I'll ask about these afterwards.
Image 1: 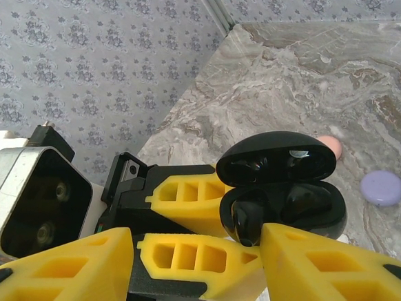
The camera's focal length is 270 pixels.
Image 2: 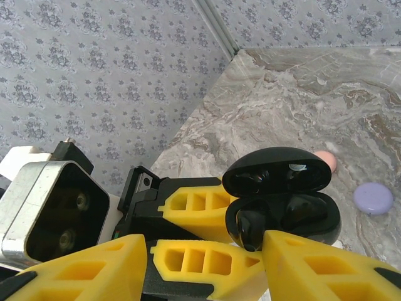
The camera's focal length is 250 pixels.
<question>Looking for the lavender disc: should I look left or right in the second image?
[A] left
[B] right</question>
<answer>[B] right</answer>
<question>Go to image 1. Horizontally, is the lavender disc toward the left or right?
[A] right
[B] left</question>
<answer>[A] right</answer>
